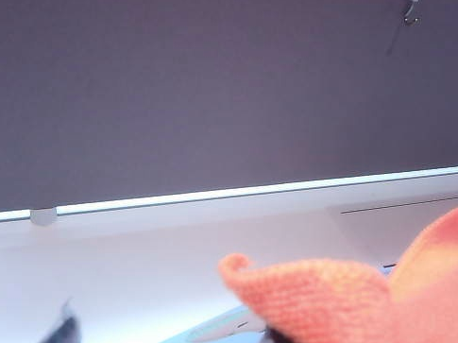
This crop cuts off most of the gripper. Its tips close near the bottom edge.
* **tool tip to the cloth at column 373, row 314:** 4.4 cm
